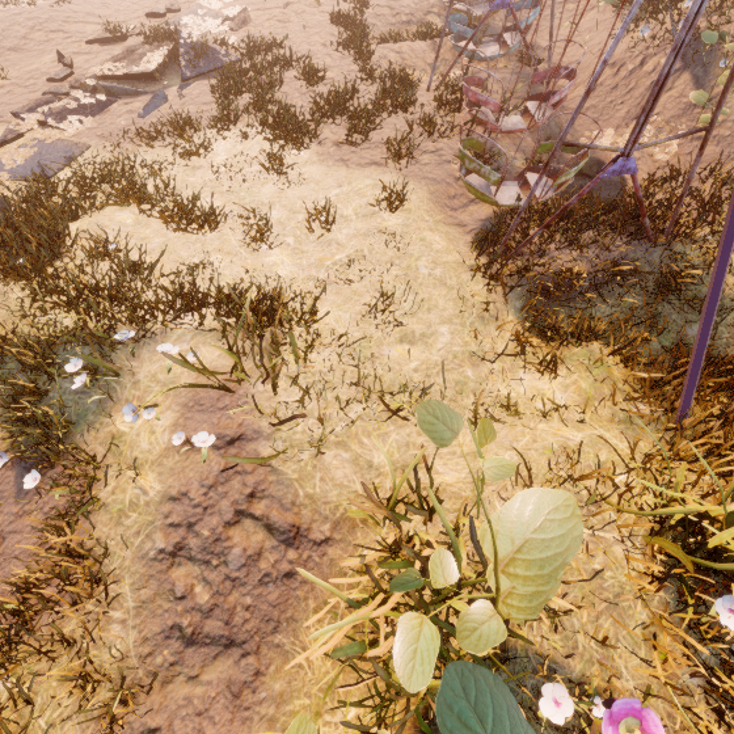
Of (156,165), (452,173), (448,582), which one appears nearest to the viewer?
(448,582)

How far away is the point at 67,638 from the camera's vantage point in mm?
4170

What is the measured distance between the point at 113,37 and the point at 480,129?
11321 mm

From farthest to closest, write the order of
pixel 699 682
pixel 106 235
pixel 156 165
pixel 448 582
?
pixel 156 165, pixel 106 235, pixel 699 682, pixel 448 582

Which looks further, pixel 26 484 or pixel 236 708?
pixel 26 484

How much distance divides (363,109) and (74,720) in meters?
11.2

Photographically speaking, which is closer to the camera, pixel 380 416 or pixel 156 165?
pixel 380 416

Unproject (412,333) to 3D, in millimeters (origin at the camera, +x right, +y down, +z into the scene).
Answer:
(704, -513, 6404)

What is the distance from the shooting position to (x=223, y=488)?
191 inches

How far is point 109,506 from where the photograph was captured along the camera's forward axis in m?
4.85

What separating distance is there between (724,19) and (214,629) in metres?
15.2

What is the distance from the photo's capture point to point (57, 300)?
652 centimetres

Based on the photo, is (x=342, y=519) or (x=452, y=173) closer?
(x=342, y=519)

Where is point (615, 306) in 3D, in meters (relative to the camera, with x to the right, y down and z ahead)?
(4.27, -1.05, 7.06)

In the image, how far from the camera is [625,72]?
34.1 feet

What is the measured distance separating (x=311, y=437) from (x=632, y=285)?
5791 mm

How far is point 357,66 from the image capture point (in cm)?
1120

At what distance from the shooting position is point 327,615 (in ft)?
14.8

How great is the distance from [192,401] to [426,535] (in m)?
3.37

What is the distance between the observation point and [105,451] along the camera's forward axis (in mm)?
5249

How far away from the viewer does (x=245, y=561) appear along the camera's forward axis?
463 centimetres

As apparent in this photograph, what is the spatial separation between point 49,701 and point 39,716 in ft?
0.39

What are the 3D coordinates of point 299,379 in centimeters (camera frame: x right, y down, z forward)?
(-89, 17, 564)
